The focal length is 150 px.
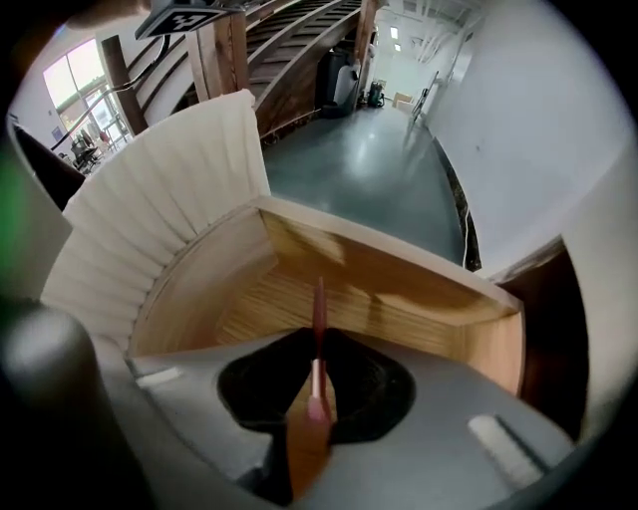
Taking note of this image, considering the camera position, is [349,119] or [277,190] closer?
[277,190]

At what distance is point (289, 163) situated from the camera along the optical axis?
0.874 m

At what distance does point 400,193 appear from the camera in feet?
2.878

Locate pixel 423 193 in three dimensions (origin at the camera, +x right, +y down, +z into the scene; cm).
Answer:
(74.7, -43.5, 91.8)

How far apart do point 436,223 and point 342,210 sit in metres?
0.621

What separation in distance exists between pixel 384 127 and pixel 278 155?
60.41 inches

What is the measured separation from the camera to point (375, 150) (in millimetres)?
1096

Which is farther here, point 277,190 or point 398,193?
point 398,193

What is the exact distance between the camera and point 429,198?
90.1cm

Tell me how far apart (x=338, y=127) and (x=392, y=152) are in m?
0.588

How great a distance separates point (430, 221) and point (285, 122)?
1.256 m

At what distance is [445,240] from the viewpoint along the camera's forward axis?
29.66 inches

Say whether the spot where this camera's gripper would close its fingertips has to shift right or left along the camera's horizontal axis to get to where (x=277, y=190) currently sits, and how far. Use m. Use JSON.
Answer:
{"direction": "left", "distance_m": 0.219}

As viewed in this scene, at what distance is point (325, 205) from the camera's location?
75.7 cm

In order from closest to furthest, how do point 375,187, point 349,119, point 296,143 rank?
point 375,187 < point 296,143 < point 349,119

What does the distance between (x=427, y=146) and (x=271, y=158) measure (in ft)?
6.236

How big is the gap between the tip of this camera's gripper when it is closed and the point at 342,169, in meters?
1.017

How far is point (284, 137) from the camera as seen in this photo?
1.023 metres

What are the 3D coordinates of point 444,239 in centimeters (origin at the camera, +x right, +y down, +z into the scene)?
(75.2, -8.7, 75.6)

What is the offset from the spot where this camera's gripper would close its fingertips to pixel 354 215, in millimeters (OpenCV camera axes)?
(187, -251, 645)

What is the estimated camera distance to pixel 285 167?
2.801ft

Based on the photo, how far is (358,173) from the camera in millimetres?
908

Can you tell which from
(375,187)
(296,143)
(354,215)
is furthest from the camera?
(296,143)

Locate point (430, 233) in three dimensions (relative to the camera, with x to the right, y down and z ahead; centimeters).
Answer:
(64.6, -11.9, 76.1)

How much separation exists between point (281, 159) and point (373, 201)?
650mm
